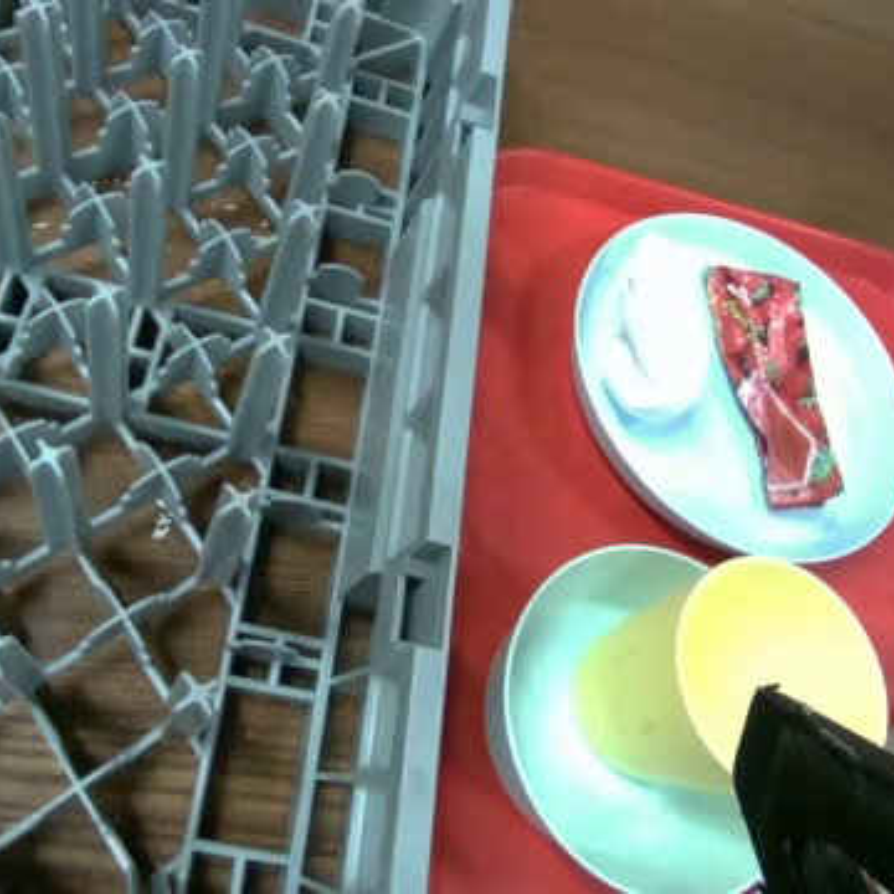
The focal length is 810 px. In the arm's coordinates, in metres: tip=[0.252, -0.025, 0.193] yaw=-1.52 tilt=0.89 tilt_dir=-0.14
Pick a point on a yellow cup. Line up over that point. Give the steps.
Yellow cup: at (761, 629)
Where the gripper would land: (208, 775)
Offset right in the picture ≈ 0.164 m
Offset up in the picture ≈ 0.044 m
Picture right, in the arm's axes = (cos(yaw), sin(yaw)) = (cos(-1.52), sin(-1.52)) = (0.051, -0.999)
Picture up, in the arm's axes = (-sin(yaw), cos(yaw)) = (0.999, 0.051)
Move = offset right · picture right + offset up · picture up = 0.164 · (0.051, -0.999) + 0.044 · (0.999, 0.051) = (0.052, -0.162) m
Target = tip + move = (0.252, -0.025) + (0.052, -0.162) = (0.304, -0.187) m
Length of the move = √(0.052² + (-0.162)²) = 0.170 m
Lined up to begin with (within 0.02 m)? 0.170 ≥ 0.02, so no
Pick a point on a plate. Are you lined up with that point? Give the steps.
Plate: at (684, 458)
Where the gripper would land: (208, 775)
Offset right in the picture ≈ 0.208 m
Offset up in the picture ≈ 0.141 m
Picture right, in the arm's axes = (cos(yaw), sin(yaw)) = (cos(-1.52), sin(-1.52)) = (0.051, -0.999)
Picture up, in the arm's axes = (-sin(yaw), cos(yaw)) = (0.999, 0.051)
Move = offset right · picture right + offset up · picture up = 0.208 · (0.051, -0.999) + 0.141 · (0.999, 0.051) = (0.151, -0.201) m
Target = tip + move = (0.252, -0.025) + (0.151, -0.201) = (0.403, -0.226) m
Length of the move = √(0.151² + (-0.201)²) = 0.251 m
Lined up (within 0.02 m)? 0.251 ≥ 0.02, so no
